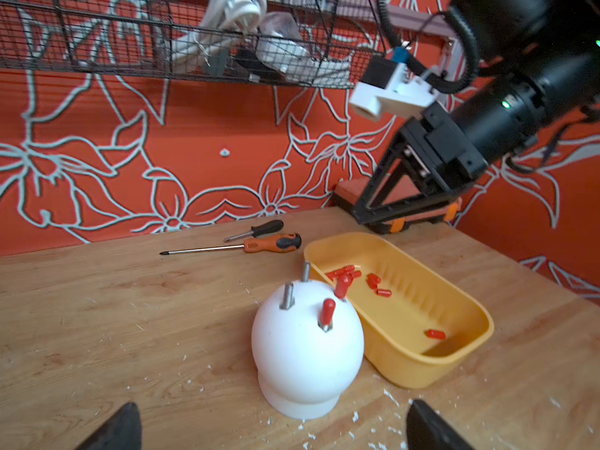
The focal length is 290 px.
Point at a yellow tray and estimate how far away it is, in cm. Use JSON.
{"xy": [411, 359], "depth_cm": 30.8}
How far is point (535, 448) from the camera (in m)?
0.300
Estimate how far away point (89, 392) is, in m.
0.307
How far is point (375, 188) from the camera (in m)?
0.255
